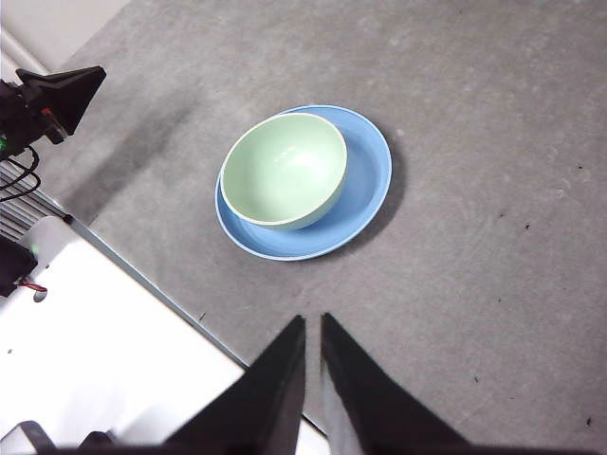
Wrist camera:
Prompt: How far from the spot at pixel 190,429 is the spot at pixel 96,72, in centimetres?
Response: ~50.4 cm

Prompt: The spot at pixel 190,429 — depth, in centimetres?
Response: ~7.0 cm

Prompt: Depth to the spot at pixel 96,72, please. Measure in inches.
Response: ~18.7 in

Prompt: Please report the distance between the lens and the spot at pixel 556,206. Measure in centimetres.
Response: ~39.8 cm

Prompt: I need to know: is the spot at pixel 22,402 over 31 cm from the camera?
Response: Yes

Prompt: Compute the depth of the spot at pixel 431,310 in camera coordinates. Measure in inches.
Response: ~15.2 in

